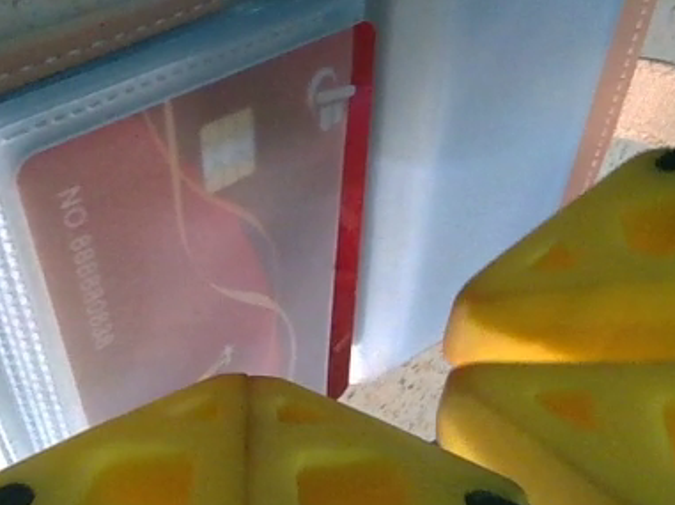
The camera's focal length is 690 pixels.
For the hand to aim right at the red credit card at (185, 252), up or down according to its camera?
up
Measured only along the gripper's pointing direction, how far away from the fingertips is the red credit card at (185, 252)? No need to be exact.
~1 centimetre
